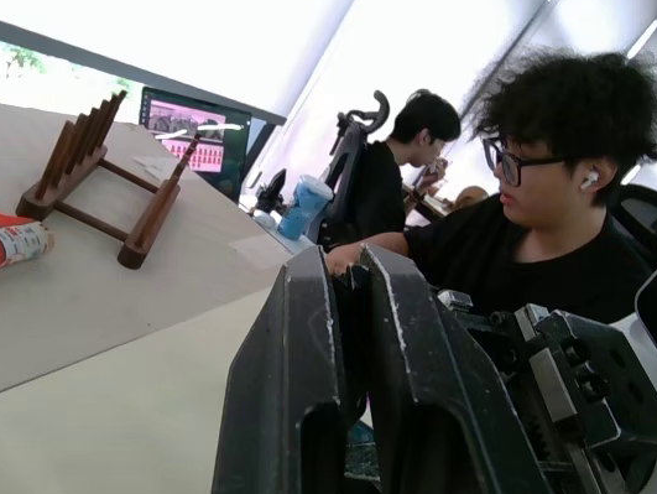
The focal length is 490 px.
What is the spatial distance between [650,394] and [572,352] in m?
0.021

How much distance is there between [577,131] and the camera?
2.222 ft

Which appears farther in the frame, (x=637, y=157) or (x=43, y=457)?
(x=637, y=157)

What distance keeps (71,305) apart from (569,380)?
1.146 ft

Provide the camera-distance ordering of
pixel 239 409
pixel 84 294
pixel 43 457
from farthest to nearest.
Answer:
pixel 84 294, pixel 43 457, pixel 239 409

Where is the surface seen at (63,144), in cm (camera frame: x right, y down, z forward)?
(-27.0, -10.5, 47.7)

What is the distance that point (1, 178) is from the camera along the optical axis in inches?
17.68

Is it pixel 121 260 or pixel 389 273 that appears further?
pixel 121 260

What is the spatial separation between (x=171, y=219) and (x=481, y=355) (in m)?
0.553

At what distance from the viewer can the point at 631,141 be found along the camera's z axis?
68.3cm

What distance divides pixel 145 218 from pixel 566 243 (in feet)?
2.161

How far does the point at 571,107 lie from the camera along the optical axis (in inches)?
26.43

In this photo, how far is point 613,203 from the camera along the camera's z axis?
0.770 metres

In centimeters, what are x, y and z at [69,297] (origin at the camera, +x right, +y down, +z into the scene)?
(-20.3, 3.9, 37.1)

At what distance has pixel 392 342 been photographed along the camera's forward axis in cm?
6.9

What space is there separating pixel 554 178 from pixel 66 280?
2.146ft

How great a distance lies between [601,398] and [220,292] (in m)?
0.416

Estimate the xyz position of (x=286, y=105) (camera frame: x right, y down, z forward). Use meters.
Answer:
(-0.120, -0.391, 1.337)

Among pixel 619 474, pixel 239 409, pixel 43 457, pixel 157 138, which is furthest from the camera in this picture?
pixel 157 138

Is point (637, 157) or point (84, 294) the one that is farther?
point (637, 157)

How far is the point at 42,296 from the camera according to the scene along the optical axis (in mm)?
356

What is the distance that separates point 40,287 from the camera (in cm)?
36.1

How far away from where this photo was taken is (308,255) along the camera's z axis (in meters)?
0.091
